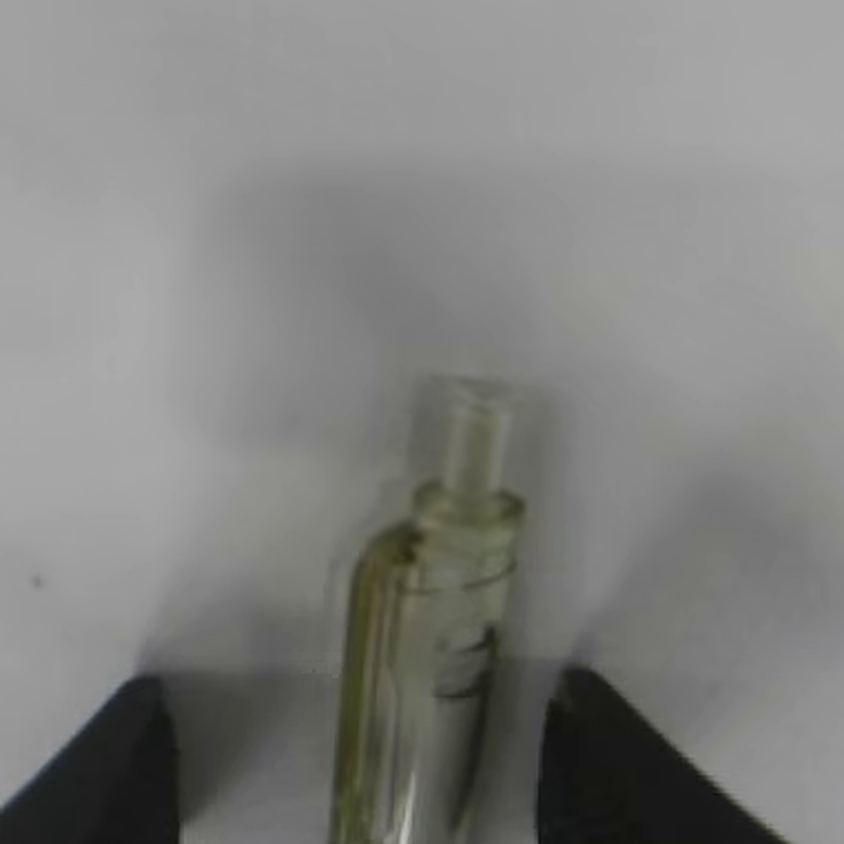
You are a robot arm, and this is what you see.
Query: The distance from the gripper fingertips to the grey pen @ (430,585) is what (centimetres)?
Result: 2.5 centimetres
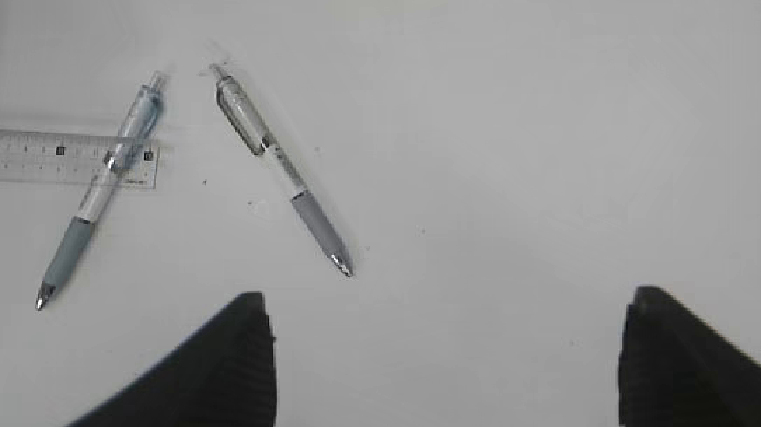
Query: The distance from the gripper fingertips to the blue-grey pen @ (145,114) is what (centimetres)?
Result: 34.5 centimetres
